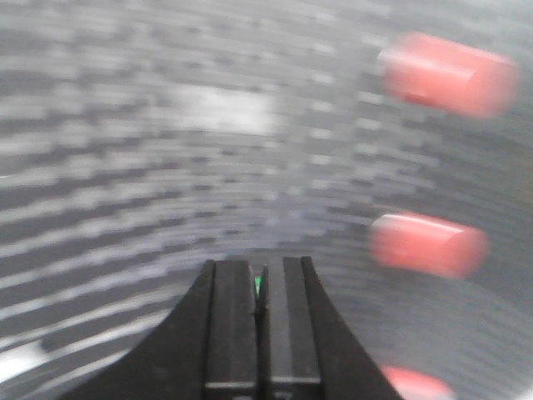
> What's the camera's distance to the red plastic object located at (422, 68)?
The red plastic object located at (422, 68) sits about 191 mm away.
